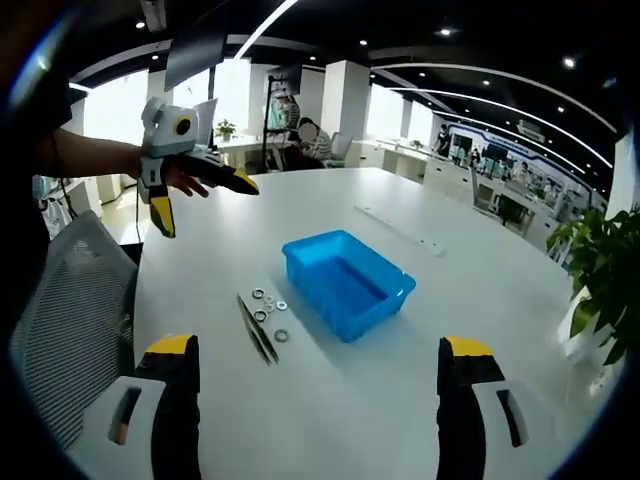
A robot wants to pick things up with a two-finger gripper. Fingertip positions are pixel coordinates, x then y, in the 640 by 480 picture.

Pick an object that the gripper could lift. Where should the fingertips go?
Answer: [[292, 298], [331, 289]]

